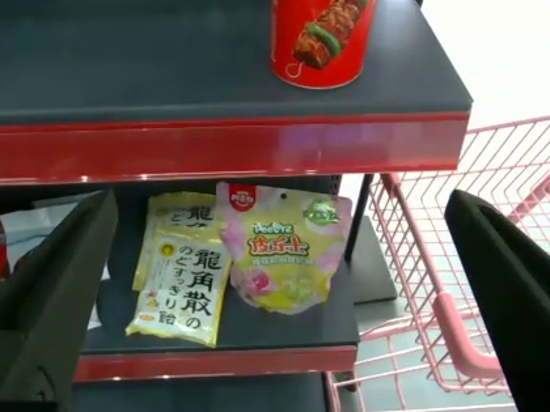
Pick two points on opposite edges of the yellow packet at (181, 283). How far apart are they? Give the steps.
Physical span: about 11.7 cm
Endpoints: (148, 277), (224, 291)
Span in pixels = sqrt((224 - 148)^2 + (291 - 277)^2) = 77 px
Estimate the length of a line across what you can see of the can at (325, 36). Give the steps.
Physical span: about 6.0 cm
Endpoints: (271, 36), (367, 36)
Span in pixels = 367 - 271 = 96 px
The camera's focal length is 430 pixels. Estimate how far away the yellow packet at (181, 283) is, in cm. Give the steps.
Depth = focal length * physical span / span in pixels = 430 * 11.7 / 77 = 65.3 cm
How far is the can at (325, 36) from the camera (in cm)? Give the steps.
Depth = focal length * physical span / span in pixels = 430 * 6.0 / 96 = 26.9 cm
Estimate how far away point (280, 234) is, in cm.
54.6
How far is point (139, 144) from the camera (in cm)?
28.1
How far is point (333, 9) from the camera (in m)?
0.25
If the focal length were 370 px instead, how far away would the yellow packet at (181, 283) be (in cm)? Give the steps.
Depth = focal length * physical span / span in pixels = 370 * 11.7 / 77 = 56.2 cm
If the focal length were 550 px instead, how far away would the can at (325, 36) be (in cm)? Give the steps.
Depth = focal length * physical span / span in pixels = 550 * 6.0 / 96 = 34.4 cm
